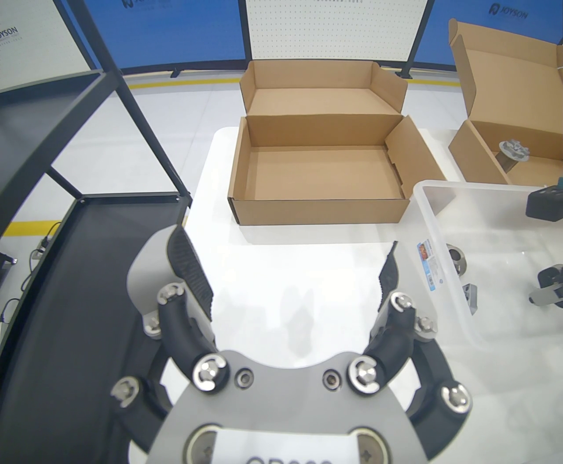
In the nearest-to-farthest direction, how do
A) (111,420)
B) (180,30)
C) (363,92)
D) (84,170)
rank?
(111,420) < (363,92) < (84,170) < (180,30)

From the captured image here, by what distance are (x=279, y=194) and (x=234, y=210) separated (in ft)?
0.34

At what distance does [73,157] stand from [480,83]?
1.81 metres

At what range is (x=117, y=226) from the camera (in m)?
0.58

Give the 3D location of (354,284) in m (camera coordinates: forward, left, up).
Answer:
(0.287, -0.106, -0.070)

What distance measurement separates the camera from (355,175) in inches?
15.62

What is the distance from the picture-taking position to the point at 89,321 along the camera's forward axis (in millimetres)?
449

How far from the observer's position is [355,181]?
1.279 feet

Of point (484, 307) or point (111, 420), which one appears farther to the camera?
point (111, 420)

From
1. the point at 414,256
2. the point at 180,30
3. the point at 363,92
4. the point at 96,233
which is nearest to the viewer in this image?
the point at 414,256

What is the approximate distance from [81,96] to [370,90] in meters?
0.58

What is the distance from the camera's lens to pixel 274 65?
48.9 centimetres

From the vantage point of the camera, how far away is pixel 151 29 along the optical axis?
4.292 ft

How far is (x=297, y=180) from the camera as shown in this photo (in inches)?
15.37

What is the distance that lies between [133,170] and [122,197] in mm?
612

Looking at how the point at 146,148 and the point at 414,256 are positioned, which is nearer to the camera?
the point at 414,256

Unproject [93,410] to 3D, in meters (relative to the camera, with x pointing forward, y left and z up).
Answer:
(0.358, 0.347, -0.334)

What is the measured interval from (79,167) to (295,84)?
51.70 inches

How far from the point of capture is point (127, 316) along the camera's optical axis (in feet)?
1.49

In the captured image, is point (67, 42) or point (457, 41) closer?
point (457, 41)

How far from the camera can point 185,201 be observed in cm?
60.6

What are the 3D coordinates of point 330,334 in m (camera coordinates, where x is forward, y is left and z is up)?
(0.256, -0.066, -0.124)

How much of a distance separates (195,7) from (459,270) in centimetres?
194.2
